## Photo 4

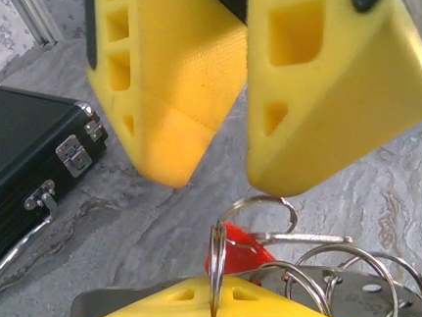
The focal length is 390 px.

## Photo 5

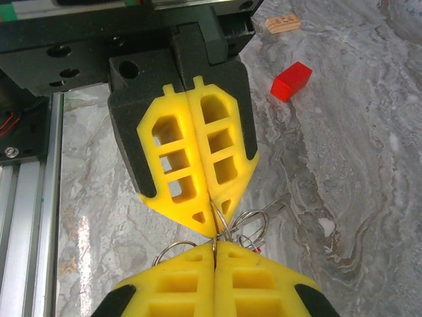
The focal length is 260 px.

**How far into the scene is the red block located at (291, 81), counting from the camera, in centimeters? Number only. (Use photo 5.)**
37.6

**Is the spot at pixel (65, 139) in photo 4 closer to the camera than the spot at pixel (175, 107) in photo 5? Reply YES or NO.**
NO

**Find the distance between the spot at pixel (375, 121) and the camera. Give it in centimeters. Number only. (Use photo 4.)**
6.8

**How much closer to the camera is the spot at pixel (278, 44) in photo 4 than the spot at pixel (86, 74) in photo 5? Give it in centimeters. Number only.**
2.7

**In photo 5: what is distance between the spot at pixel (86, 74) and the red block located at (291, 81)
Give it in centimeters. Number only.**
33.5

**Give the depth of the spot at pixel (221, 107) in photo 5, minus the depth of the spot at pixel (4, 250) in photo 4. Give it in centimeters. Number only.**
-25.6

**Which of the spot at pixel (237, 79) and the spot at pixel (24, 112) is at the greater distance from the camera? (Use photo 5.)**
spot at pixel (24, 112)

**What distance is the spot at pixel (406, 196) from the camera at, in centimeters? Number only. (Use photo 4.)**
30.3

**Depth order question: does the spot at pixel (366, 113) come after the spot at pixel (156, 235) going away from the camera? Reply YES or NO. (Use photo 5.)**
YES

